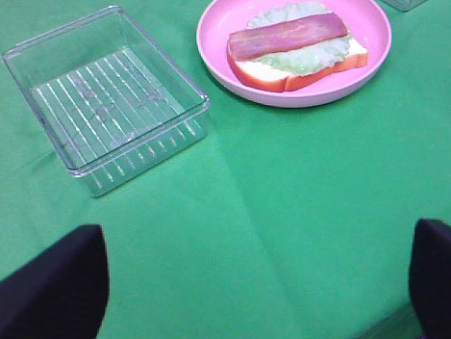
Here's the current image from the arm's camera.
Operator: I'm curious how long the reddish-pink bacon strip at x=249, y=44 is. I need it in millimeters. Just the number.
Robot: 128
